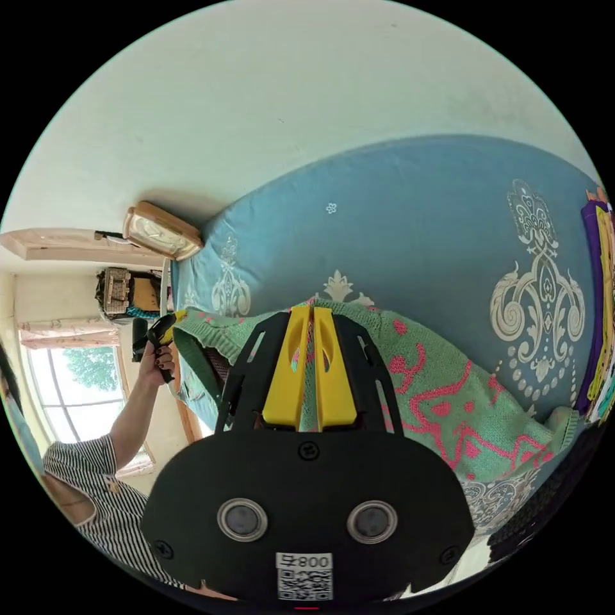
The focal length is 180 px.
1. Which sits further from the lens, pixel (310, 276) or pixel (429, 275)?
Probably pixel (310, 276).
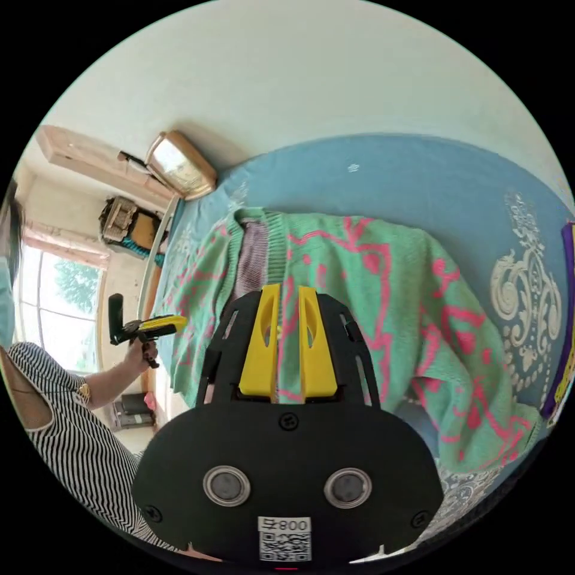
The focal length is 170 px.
2. Which sits further from the lens, pixel (359, 353) or pixel (338, 242)?
Probably pixel (338, 242).
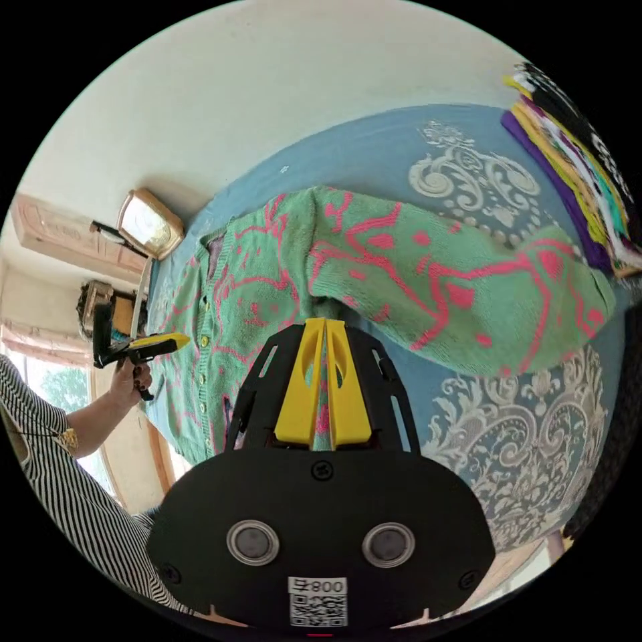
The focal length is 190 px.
3. Which sits further from the lens, pixel (261, 426) or pixel (309, 229)?
Probably pixel (309, 229).
